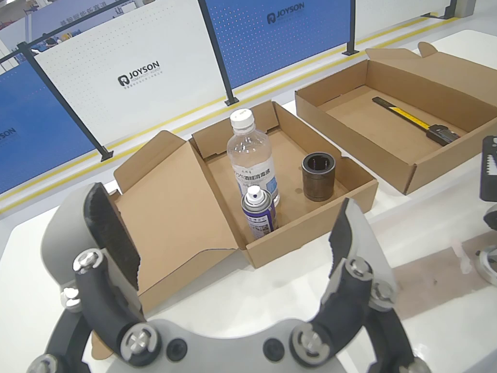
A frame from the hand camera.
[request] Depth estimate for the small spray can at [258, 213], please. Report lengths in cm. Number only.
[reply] 30.6
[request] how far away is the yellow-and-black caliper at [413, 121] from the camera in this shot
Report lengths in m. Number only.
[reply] 0.450
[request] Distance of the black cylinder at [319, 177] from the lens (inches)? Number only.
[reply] 13.9
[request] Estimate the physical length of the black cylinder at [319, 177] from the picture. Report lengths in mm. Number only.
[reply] 82
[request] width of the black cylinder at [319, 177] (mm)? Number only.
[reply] 48
